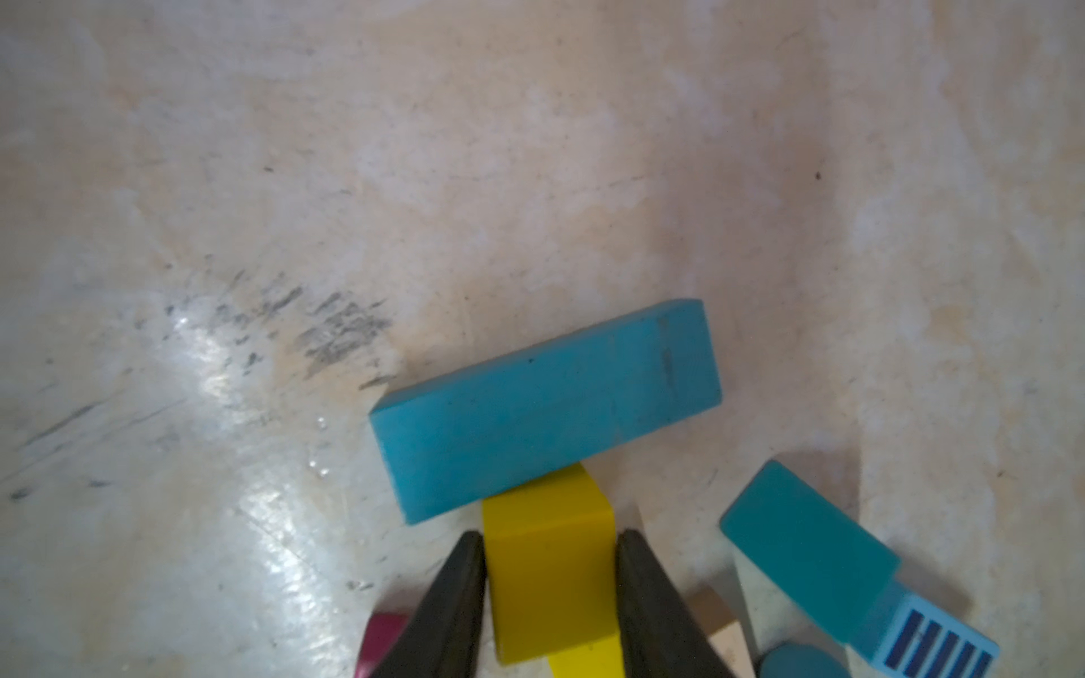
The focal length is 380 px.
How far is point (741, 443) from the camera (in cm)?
12.8
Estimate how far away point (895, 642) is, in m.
0.13
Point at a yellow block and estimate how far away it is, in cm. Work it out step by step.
Location: (548, 564)
Endpoints: (487, 569), (614, 556)
Size in the image = sqrt((614 - 487)^2 + (569 - 556)^2) = 128 px
Actual size: about 2.8 cm
Distance = focal length * actual size / size in the image = 380 * 2.8 / 128 = 8.3 cm
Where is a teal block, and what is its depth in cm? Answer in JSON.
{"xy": [546, 405], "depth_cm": 9.7}
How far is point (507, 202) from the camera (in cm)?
10.4
